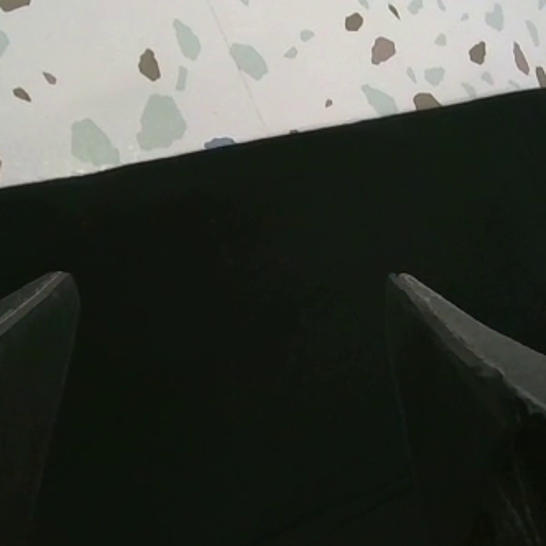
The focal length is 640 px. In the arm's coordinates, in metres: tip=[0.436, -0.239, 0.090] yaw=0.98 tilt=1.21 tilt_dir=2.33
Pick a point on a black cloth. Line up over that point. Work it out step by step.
Black cloth: at (229, 438)
Spot straight below the gripper: (117, 316)
Offset right in the image ≈ 0.043 m
Offset up in the image ≈ -0.040 m
Image right, in the arm's axes = (cos(yaw), sin(yaw)) = (cos(0.98), sin(0.98)) = (0.557, 0.830)
Image up, in the arm's axes = (-sin(yaw), cos(yaw)) = (-0.830, 0.557)
Move = offset right × image right + offset up × image up = 0.043 × (0.557, 0.830) + (-0.040) × (-0.830, 0.557) = (0.057, 0.013) m
Target = tip + move = (0.436, -0.239) + (0.057, 0.013) = (0.493, -0.226) m
Distance to move = √(0.057² + 0.013²) = 0.058 m
Lined up before the move (within 0.02 m)? 0.058 ≥ 0.02, so no
